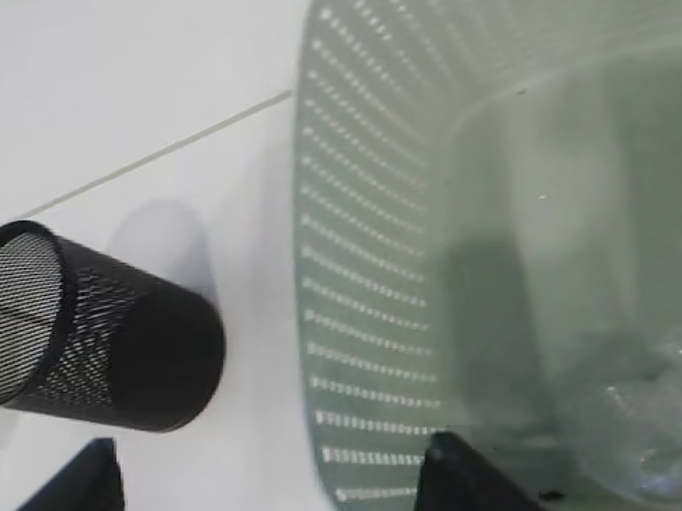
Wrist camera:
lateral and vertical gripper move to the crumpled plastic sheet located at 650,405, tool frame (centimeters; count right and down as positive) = 13.0, 5.2
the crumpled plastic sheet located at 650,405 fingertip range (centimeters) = 16.9
